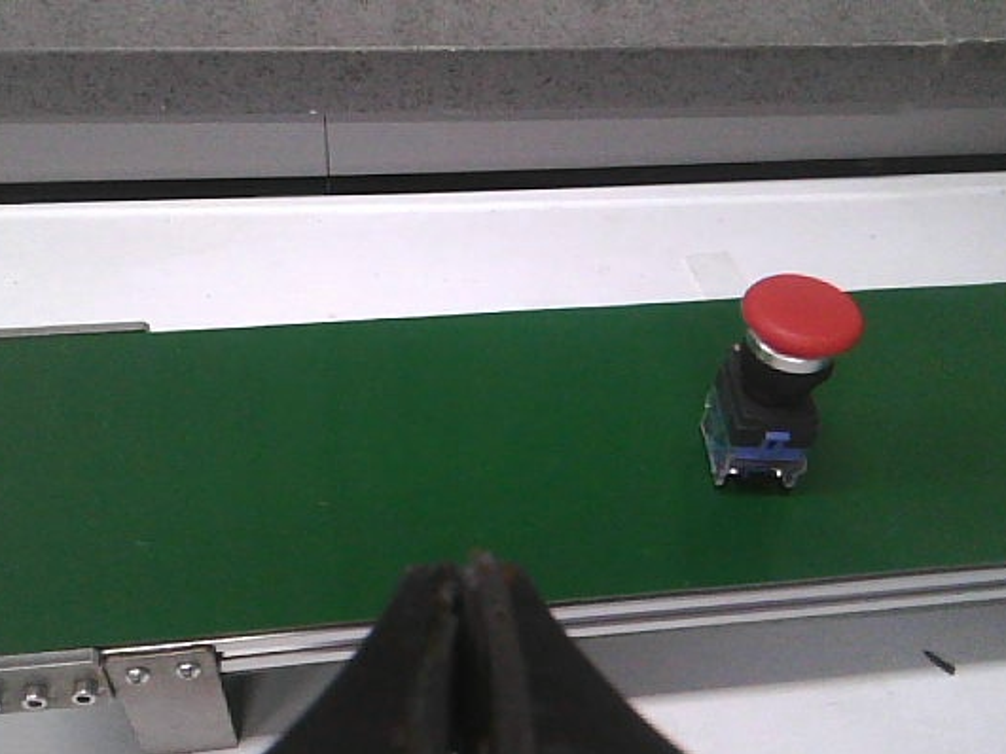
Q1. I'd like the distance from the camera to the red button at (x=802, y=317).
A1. 30.3cm

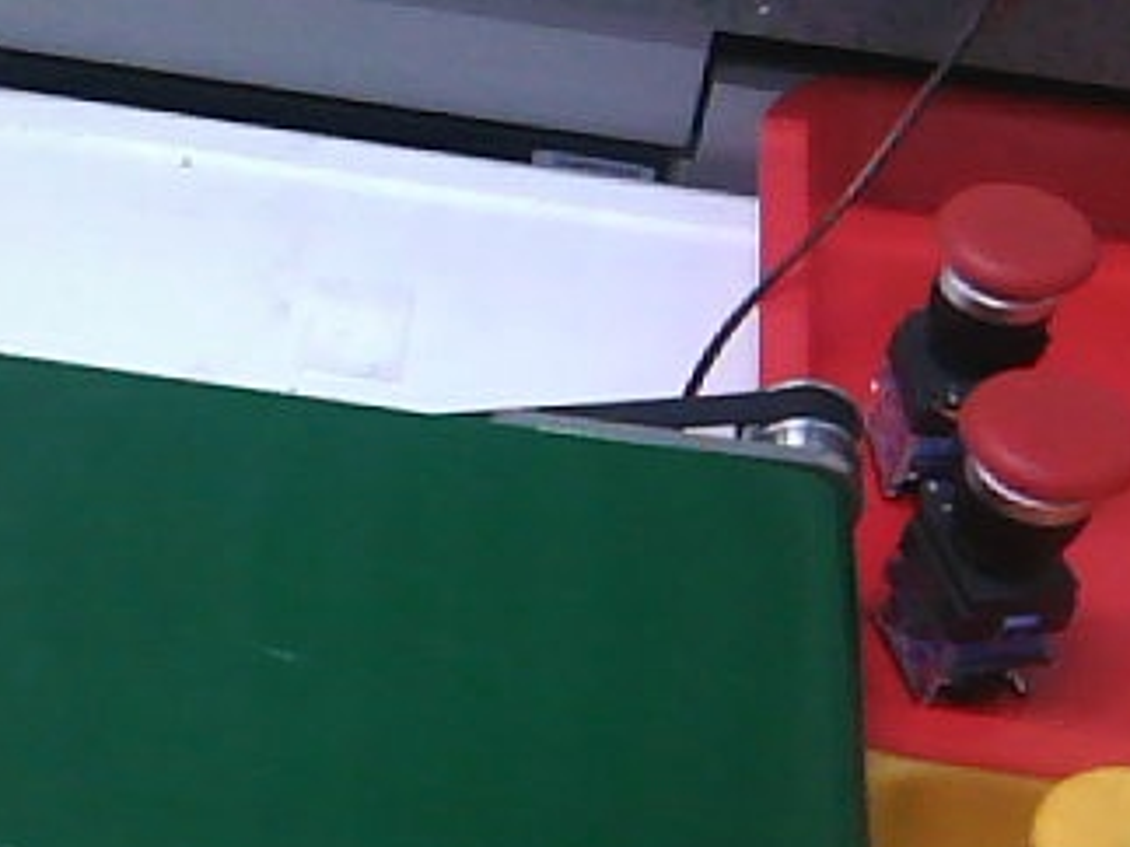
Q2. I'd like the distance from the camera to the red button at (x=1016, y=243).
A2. 40.3cm

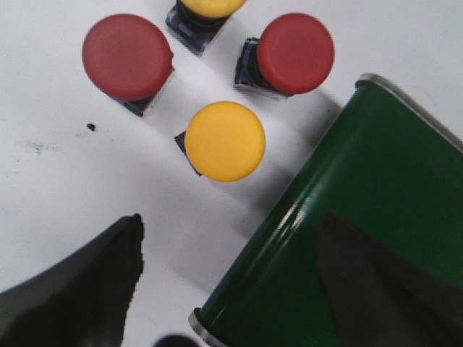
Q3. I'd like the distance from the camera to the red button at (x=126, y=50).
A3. 15.7cm

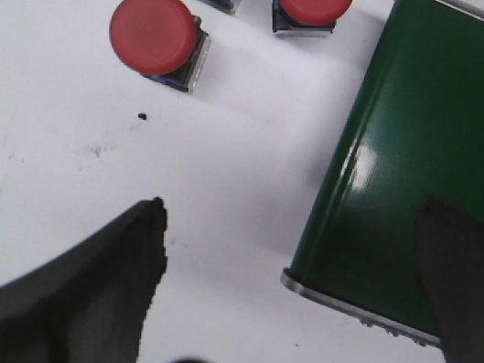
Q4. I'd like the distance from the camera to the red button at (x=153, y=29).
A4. 20.7cm

